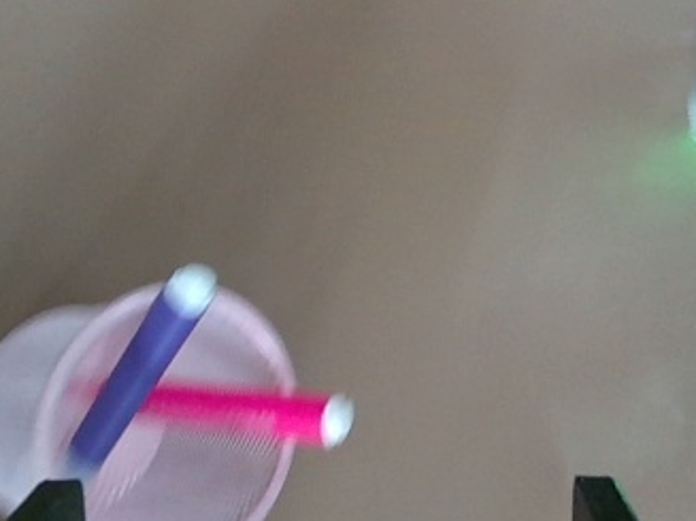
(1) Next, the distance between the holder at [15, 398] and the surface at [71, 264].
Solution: roughly 2.5 in
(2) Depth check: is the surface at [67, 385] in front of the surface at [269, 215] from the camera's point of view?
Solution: yes
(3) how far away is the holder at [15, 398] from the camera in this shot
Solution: About 12.5 in from the camera.
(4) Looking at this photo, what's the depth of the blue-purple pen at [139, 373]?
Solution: I'd say 9.6 in.
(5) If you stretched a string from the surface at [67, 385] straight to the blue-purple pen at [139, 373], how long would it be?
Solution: I'd say 1.3 in.
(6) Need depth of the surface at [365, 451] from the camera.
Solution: That's 17.4 in.
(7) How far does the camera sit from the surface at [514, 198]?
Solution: That's 21.4 in.
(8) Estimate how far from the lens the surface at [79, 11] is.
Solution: It's roughly 14.5 in from the lens.
